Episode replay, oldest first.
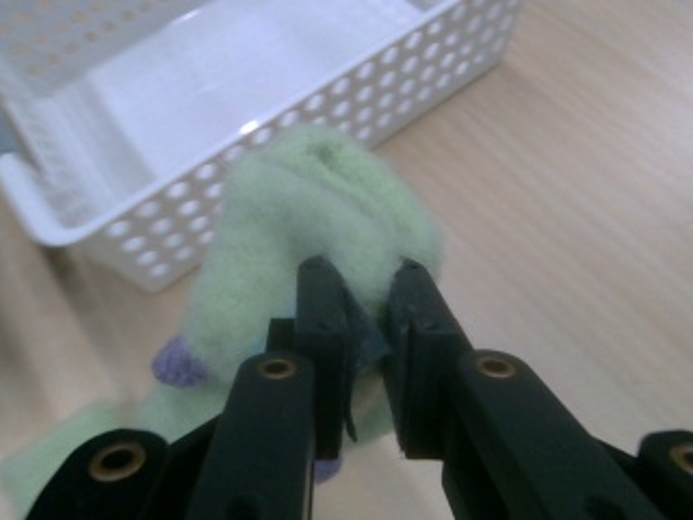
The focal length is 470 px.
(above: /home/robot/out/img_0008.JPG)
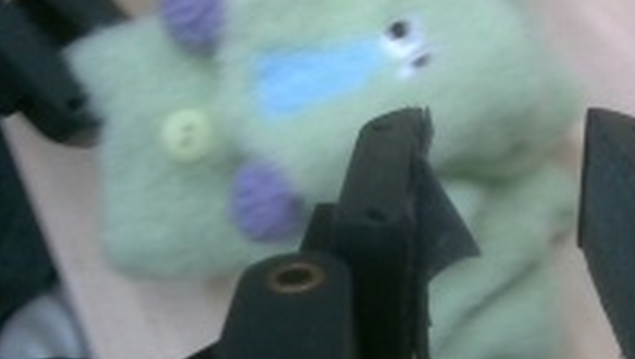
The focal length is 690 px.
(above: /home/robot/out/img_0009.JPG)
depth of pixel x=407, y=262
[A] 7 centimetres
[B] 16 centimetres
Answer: A
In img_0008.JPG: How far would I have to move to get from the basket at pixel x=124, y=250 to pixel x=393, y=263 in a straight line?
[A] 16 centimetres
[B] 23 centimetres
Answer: A
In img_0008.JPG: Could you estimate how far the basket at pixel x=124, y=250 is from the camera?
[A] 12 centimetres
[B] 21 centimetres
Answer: B
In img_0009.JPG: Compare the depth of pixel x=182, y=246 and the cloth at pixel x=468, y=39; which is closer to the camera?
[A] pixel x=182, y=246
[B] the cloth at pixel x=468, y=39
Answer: B
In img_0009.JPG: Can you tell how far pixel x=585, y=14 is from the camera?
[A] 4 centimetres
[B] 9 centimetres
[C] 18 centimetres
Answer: C
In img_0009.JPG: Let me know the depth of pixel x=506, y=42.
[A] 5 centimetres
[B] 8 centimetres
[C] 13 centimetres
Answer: C
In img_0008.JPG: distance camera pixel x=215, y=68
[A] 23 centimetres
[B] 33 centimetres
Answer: B
